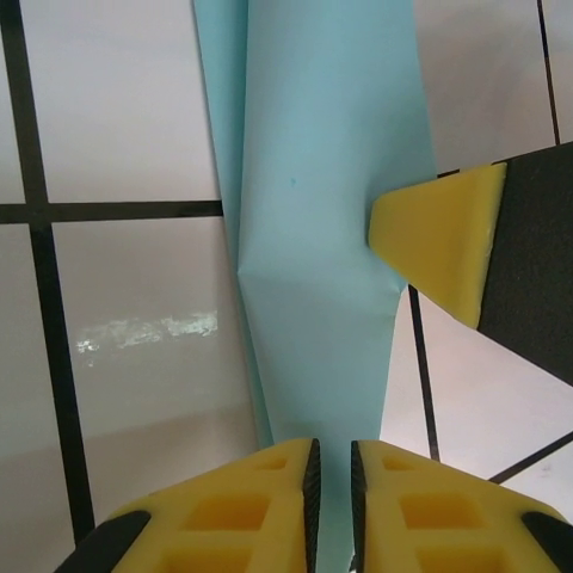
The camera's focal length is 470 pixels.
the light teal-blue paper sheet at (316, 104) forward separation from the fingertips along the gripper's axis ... 0.061 m
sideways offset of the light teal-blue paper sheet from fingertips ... 0.005 m to the left
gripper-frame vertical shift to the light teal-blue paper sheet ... 0.061 m up
